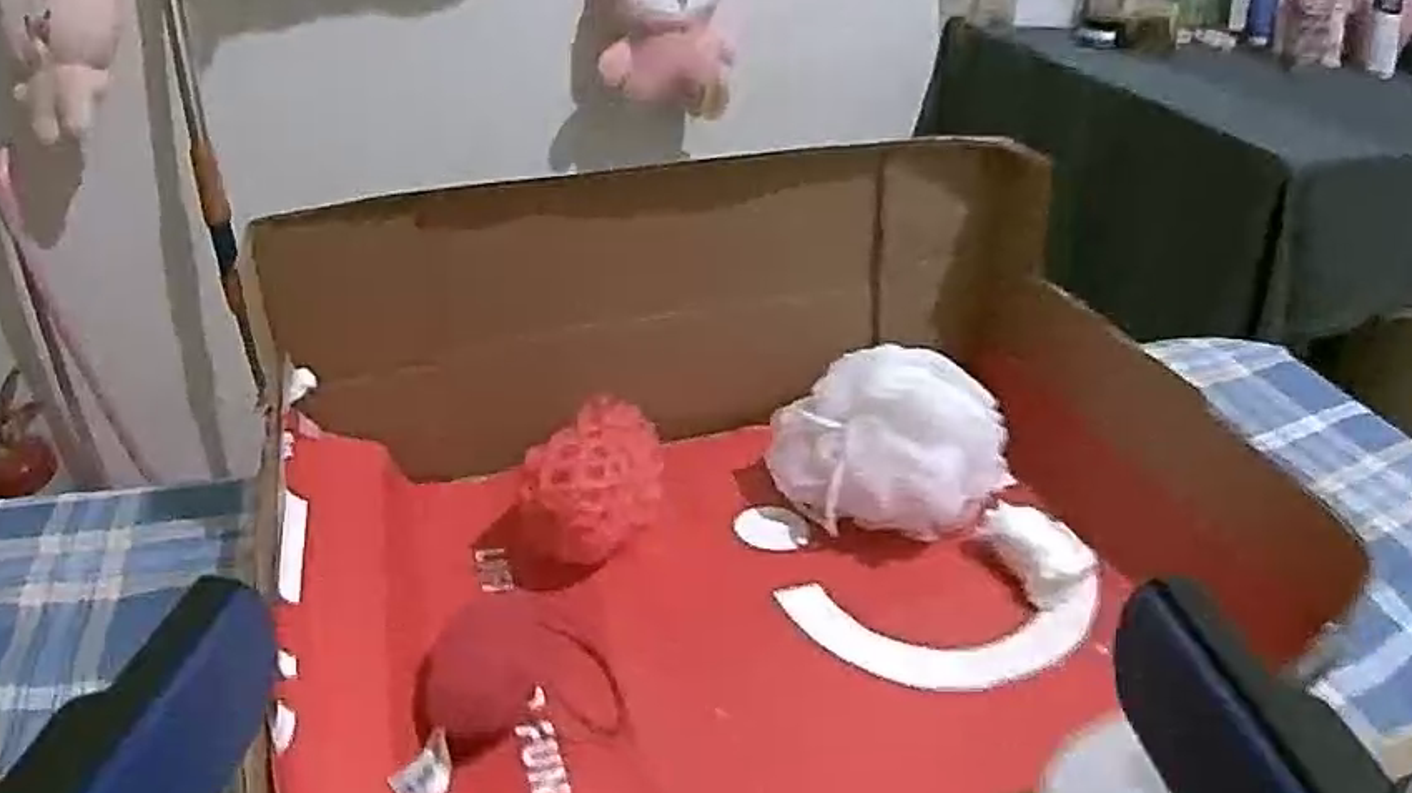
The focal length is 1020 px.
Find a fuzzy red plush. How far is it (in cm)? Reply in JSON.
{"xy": [592, 477], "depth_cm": 37.9}
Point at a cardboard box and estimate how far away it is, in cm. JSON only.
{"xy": [454, 328], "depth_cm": 43.6}
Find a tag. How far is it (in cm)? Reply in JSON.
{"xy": [426, 778], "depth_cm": 29.2}
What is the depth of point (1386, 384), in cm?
128.1
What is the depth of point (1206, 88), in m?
1.06
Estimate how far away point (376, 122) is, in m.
1.26
